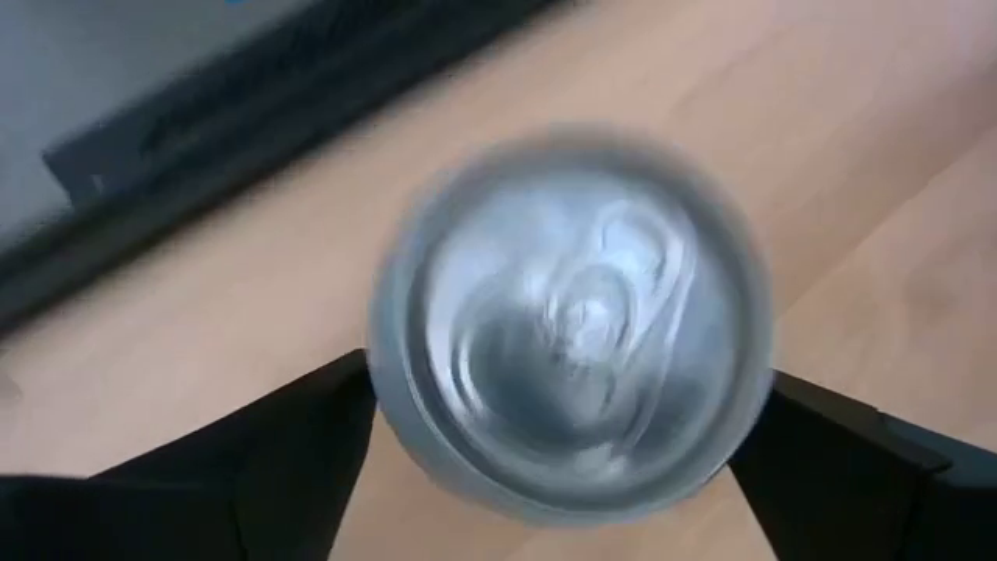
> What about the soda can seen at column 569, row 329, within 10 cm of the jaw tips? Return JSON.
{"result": true}
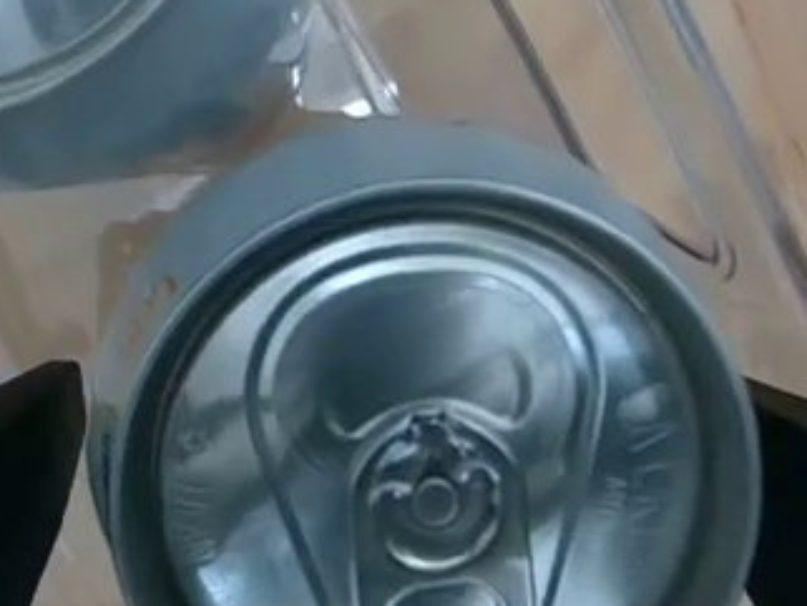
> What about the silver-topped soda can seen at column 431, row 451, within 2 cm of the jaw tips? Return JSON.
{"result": false}
